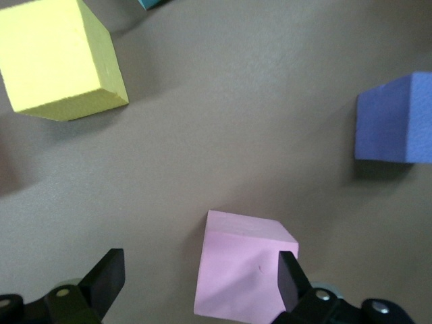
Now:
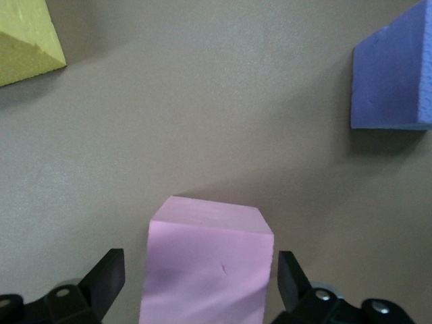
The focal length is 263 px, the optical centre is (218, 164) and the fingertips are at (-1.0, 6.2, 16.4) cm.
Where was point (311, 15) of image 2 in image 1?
[324, 68]
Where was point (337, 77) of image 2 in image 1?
[344, 118]
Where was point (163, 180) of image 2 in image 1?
[203, 197]
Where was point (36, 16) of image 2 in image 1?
[113, 68]
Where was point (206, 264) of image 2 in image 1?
[247, 265]
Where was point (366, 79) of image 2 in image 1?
[367, 123]
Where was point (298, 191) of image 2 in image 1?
[311, 208]
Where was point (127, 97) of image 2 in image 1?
[177, 129]
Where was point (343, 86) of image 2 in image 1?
[349, 125]
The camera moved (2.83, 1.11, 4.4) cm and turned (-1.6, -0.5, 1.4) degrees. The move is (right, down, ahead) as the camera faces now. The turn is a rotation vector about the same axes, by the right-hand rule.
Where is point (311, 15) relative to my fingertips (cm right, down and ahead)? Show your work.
In image 1: (324, 68)
Lens distortion: small
With the camera's turn undone = (324, 68) rotated by (1.6, 0.5, -1.4) degrees = (325, 57)
Disparity in y = 57 - 15 = 42 px
Pixels from centre = 57 - 164 = -107 px
Depth = (focal length * move down - pixels from centre * move ahead) / disparity = (263 * 1.11 - (-107) * 4.4) / 42 = (291.93 - (-470.8)) / 42 = 762.73 / 42 = 18.2 cm
Right of the camera ≈ 6.6 cm
Down from the camera ≈ -10.5 cm
From the fingertips = (right, down, depth) - fingertips = (6.6, -10.5, 18.2) - (-1.0, 6.2, 16.4) = (7.6, -16.7, 1.8) cm
Between the fingers? no
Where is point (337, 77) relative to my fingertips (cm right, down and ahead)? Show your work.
In image 1: (344, 118)
Lens distortion: small
With the camera's turn undone = (344, 118) rotated by (1.6, 0.5, -1.4) degrees = (346, 107)
Disparity in y = 107 - 77 = 30 px
Pixels from centre = 107 - 164 = -57 px
Depth = (focal length * move down - pixels from centre * move ahead) / disparity = (263 * 1.11 - (-57) * 4.4) / 30 = (291.93 - (-250.8)) / 30 = 542.73 / 30 = 18.1 cm
Right of the camera ≈ 8.3 cm
Down from the camera ≈ -6.1 cm
From the fingertips = (right, down, depth) - fingertips = (8.3, -6.1, 18.1) - (-1.0, 6.2, 16.4) = (9.3, -12.3, 1.7) cm
Between the fingers? no
